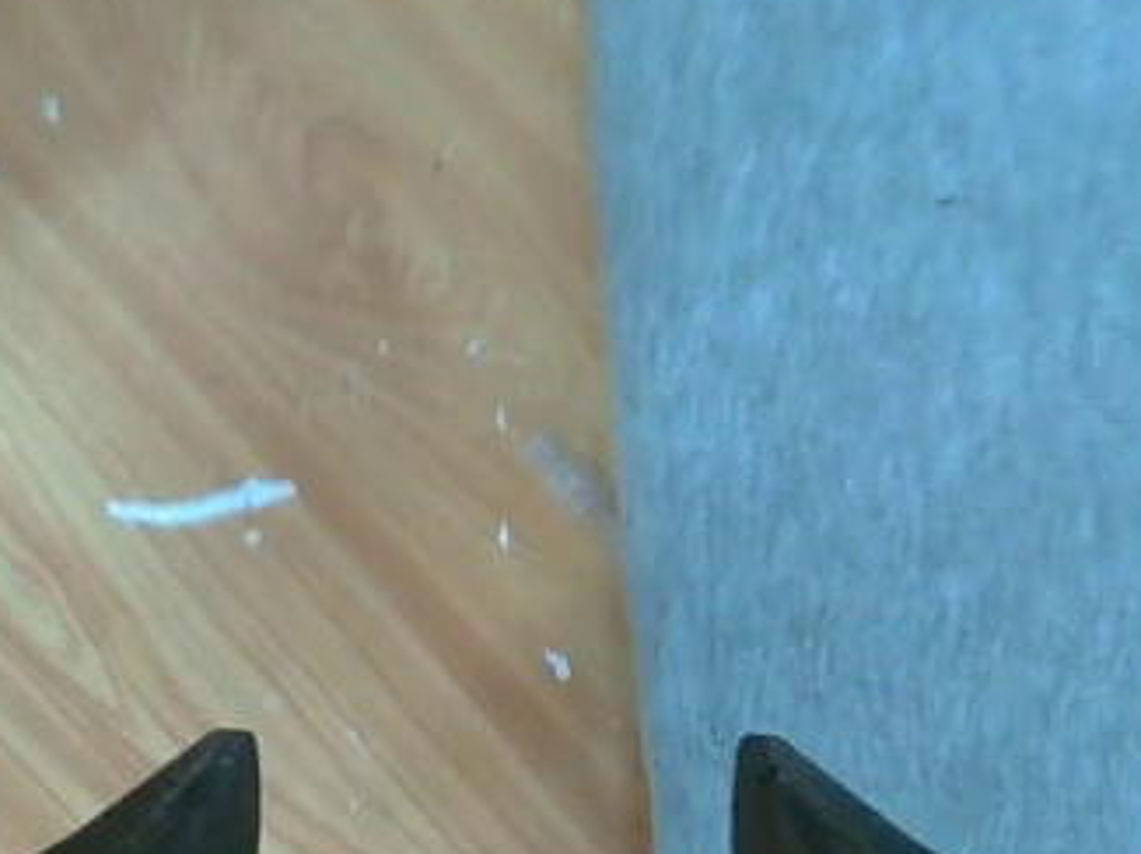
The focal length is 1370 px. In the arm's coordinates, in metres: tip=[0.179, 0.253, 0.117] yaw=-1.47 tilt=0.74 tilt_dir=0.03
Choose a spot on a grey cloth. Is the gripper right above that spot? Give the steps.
Grey cloth: pixel (1118, 138)
Spot straight below the gripper: (431, 615)
Gap right in the picture ≈ 0.106 m
Gap up in the picture ≈ 0.080 m
Picture right, in the arm's axes = (cos(yaw), sin(yaw)) = (cos(-1.47), sin(-1.47)) = (0.101, -0.995)
Picture up, in the arm's axes = (-sin(yaw), cos(yaw)) = (0.995, 0.101)
Move = gap right × picture right + gap up × picture up = 0.106 × (0.101, -0.995) + 0.080 × (0.995, 0.101) = (0.090, -0.097) m
New position = tip + move = (0.179, 0.253) + (0.090, -0.097) = (0.269, 0.156) m
Distance to move = √(0.090² + (-0.097)²) = 0.132 m
Lined up (within 0.02 m)? 0.132 ≥ 0.02, so no
